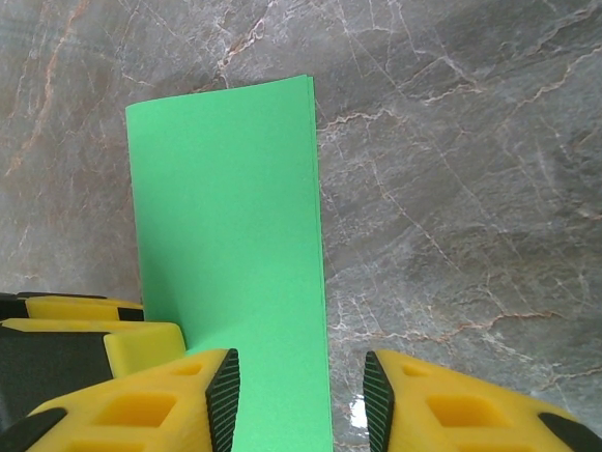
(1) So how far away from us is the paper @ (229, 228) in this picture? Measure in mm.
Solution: 160
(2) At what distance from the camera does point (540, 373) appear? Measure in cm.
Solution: 10.5
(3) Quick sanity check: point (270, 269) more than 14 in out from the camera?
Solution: nope
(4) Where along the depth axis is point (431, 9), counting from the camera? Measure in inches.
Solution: 4.3
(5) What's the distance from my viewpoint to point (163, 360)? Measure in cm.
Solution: 15.8
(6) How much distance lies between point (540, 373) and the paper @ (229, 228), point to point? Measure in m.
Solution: 0.112
